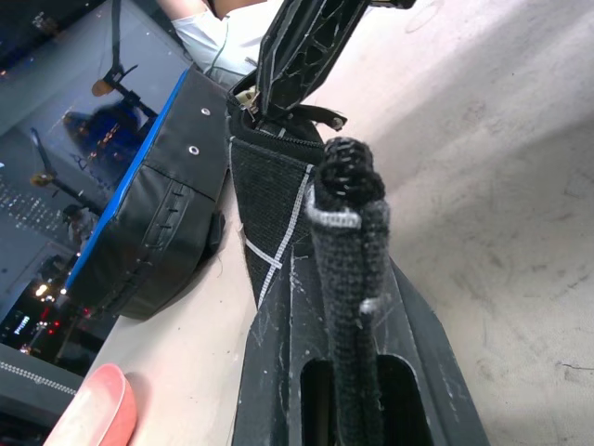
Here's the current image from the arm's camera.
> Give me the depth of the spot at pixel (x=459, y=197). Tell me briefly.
The estimated depth of the spot at pixel (x=459, y=197) from the camera is 19 cm.
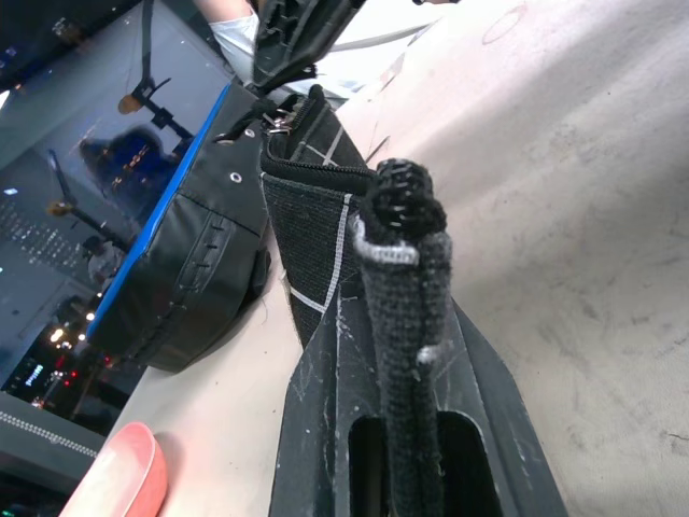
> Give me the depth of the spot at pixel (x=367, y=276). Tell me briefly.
The estimated depth of the spot at pixel (x=367, y=276) from the camera is 6 cm.
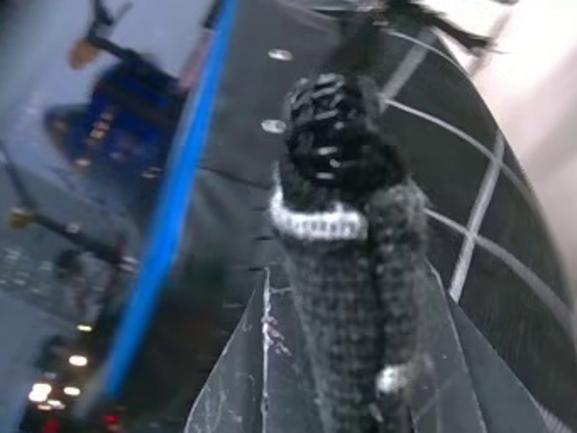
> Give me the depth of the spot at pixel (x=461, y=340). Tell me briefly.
The estimated depth of the spot at pixel (x=461, y=340) from the camera is 7 cm.
